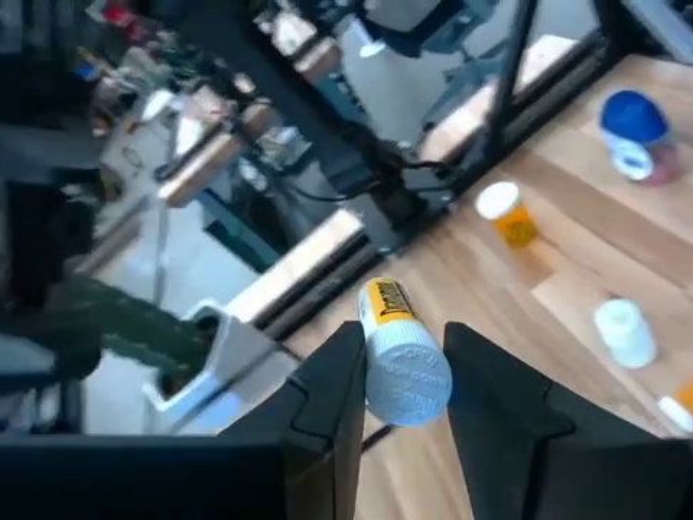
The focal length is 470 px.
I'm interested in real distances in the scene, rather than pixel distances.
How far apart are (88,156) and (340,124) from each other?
44.9cm

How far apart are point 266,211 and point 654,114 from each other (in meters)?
2.103

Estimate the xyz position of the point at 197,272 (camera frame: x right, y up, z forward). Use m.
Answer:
(-0.981, -0.081, 3.134)

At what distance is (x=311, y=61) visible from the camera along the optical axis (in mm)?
1604

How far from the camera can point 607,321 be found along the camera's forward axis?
352 millimetres

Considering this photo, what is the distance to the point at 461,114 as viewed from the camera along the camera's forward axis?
0.766 m

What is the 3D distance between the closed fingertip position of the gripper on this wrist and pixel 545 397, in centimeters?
4.3

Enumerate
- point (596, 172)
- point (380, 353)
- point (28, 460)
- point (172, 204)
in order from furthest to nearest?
point (172, 204) > point (596, 172) > point (380, 353) > point (28, 460)

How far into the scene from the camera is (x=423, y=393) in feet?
0.304

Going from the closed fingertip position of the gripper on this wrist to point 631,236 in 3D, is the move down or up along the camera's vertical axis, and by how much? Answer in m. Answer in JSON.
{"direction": "up", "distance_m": 0.044}

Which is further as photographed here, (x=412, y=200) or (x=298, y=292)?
(x=298, y=292)

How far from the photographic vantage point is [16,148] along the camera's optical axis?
0.506ft

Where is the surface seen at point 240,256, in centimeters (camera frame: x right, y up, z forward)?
(-49.6, 1.7, 222.8)

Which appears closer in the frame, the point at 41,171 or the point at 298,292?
the point at 41,171

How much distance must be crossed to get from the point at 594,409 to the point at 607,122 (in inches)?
18.29

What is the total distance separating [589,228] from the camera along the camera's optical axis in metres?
0.482

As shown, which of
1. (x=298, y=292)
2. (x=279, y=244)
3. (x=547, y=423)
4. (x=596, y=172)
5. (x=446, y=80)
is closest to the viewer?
(x=547, y=423)

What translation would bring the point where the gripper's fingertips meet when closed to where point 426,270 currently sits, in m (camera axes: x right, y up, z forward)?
(0.088, 0.006, 0.492)

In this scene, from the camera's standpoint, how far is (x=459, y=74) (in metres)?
2.449

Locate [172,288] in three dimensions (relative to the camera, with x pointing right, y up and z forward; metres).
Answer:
(-1.182, -0.192, 3.245)

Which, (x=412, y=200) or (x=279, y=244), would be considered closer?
(x=412, y=200)

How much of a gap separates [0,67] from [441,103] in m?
2.553

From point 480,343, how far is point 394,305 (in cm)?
3.3

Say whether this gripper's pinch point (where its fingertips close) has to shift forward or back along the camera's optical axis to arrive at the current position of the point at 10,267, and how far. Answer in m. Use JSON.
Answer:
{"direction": "forward", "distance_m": 0.052}

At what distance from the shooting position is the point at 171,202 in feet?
5.488

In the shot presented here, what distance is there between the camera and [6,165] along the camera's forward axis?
0.155 metres
